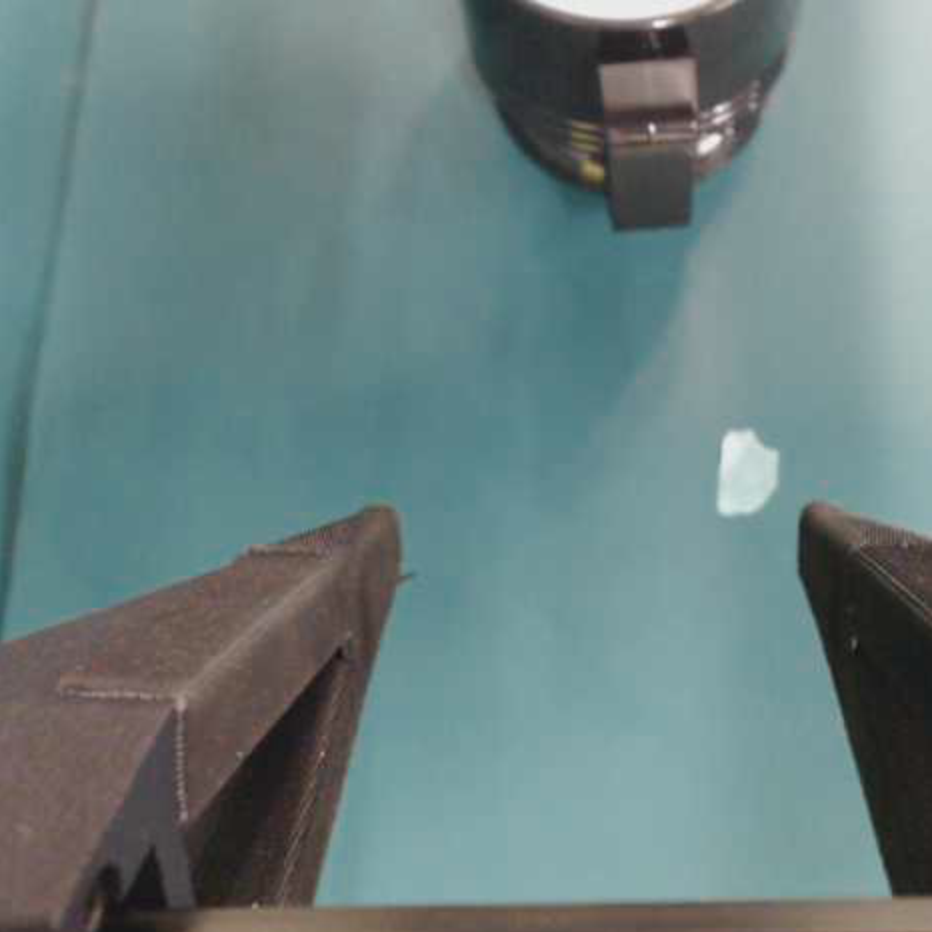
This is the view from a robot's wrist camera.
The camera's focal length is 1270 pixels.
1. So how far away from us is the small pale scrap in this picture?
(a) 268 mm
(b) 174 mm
(a)
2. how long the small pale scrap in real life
18 mm
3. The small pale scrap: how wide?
13 mm
